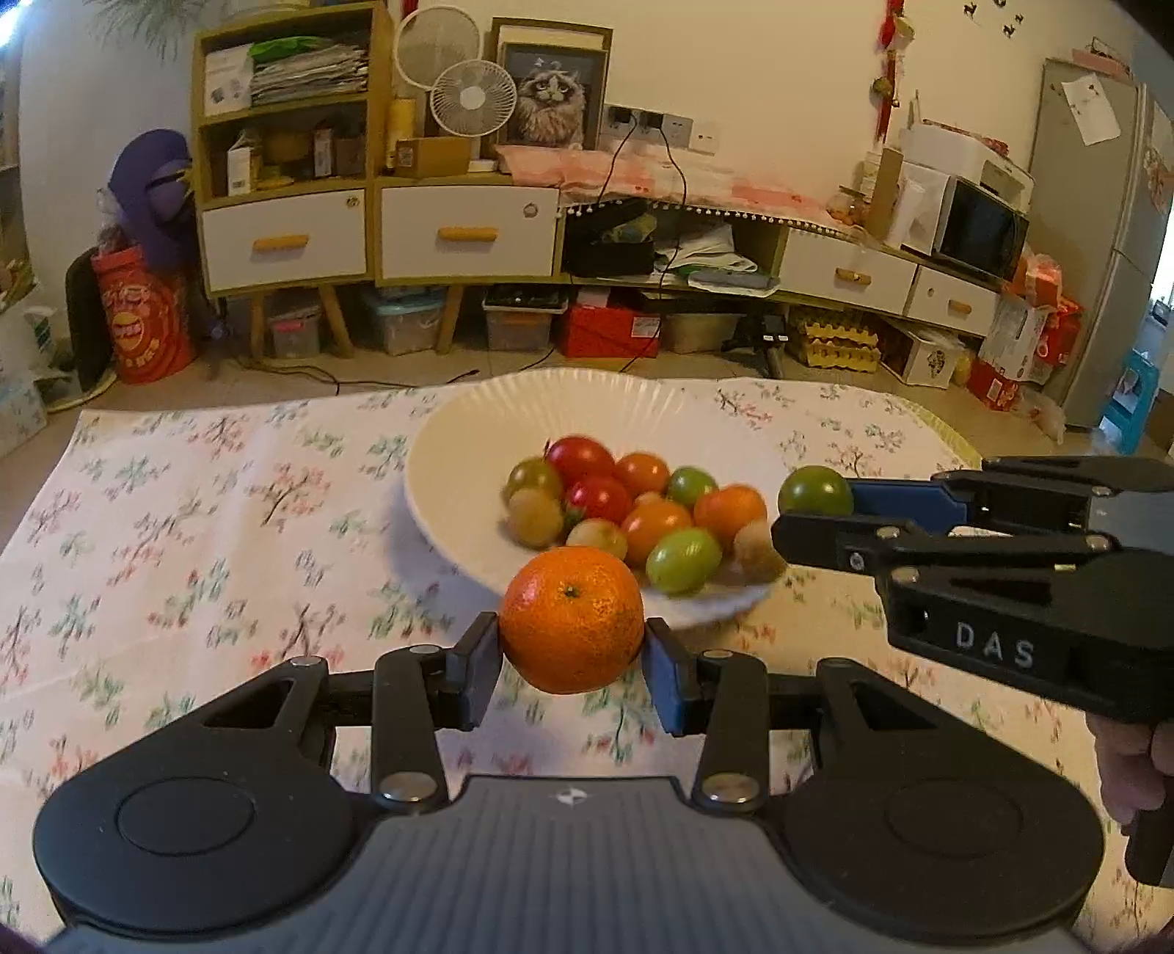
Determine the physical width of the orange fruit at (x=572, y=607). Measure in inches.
1.5 in.

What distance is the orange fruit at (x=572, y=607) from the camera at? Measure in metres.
0.135 m.

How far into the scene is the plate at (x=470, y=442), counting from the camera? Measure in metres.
0.305 m.

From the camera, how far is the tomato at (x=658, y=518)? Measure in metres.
0.260 m.

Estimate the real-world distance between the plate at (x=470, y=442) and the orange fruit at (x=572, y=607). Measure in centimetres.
18.9 cm.

